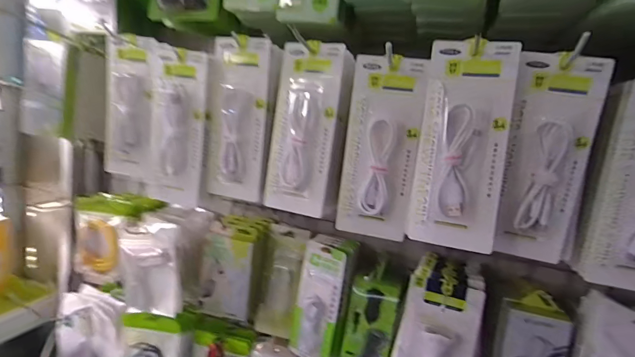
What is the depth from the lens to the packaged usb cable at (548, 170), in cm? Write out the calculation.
Edges: (570, 52), (526, 258)
Physical span across the view ≈ 21.7 cm
Span in pixels = √((570 − 526)² + (258 − 52)²) = 211 px
Focal length ≈ 360 px
Distance from the camera = focal length × physical span ÷ span in pixels = 360 × 21.7 ÷ 211 = 37.0 cm
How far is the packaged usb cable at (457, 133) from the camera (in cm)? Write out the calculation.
Edges: (478, 36), (447, 247)
Physical span across the view ≈ 21.5 cm
Span in pixels = √((478 − 447)² + (247 − 36)²) = 213 px
Distance from the camera = focal length × physical span ÷ span in pixels = 360 × 21.5 ÷ 213 = 36.3 cm
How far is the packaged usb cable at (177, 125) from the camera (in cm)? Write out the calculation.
Edges: (178, 47), (175, 204)
Physical span across the view ≈ 21.1 cm
Span in pixels = √((178 − 175)² + (204 − 47)²) = 157 px
Distance from the camera = focal length × physical span ÷ span in pixels = 360 × 21.1 ÷ 157 = 48.4 cm
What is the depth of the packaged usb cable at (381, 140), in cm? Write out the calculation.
Edges: (391, 44), (367, 236)
Physical span across the view ≈ 22.4 cm
Span in pixels = √((391 − 367)² + (236 − 44)²) = 193 px
Distance from the camera = focal length × physical span ÷ span in pixels = 360 × 22.4 ÷ 193 = 41.8 cm
